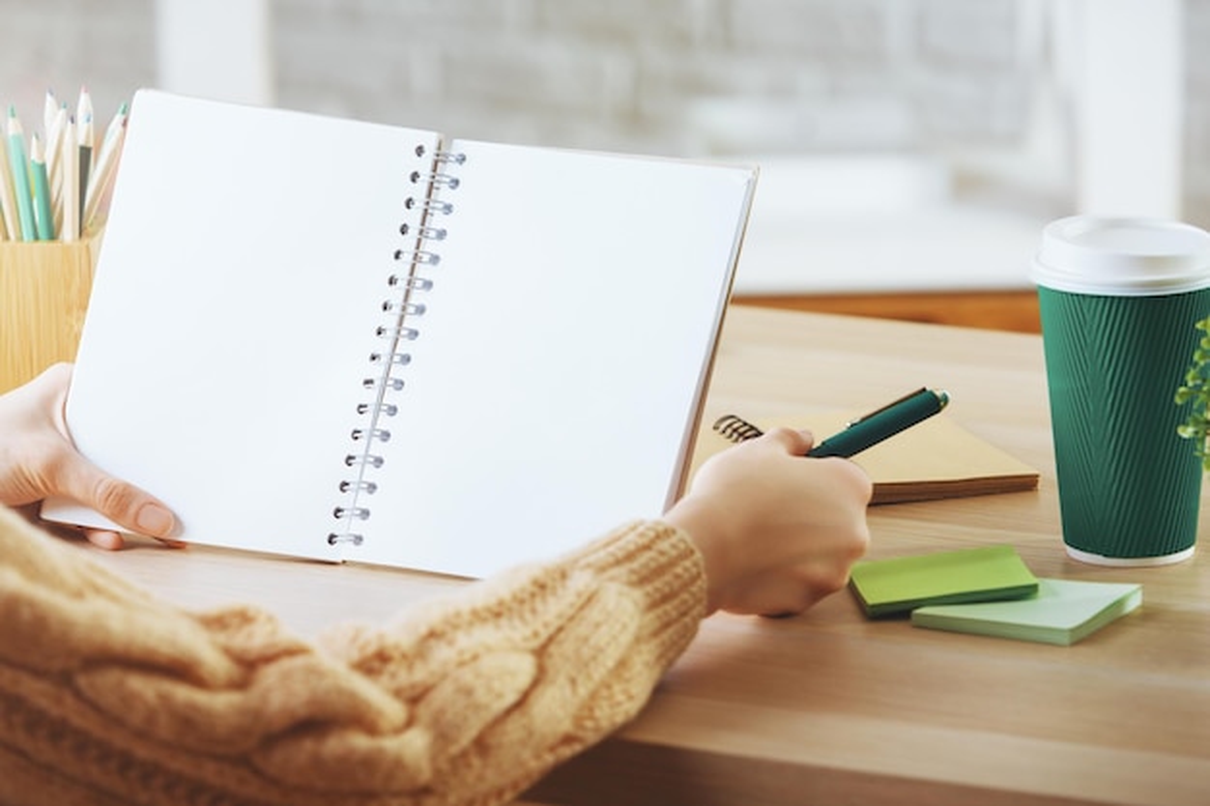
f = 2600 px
Question: Compute the real length of the pen clip.
Answer: 3.9cm

Question: real length of the spiral binding seen at 395,339?
Answer: 17.6cm

Question: The blank white page seen at 238,316: how long?
Answer: 19.6cm

Question: How wide is the blank white page seen at 238,316, so I know how far to open the claw?
Answer: 12.9cm

Question: The green pen width?
Answer: 1.2cm

Question: What's the spiral binding seen at 395,339's width?
Answer: 1.7cm

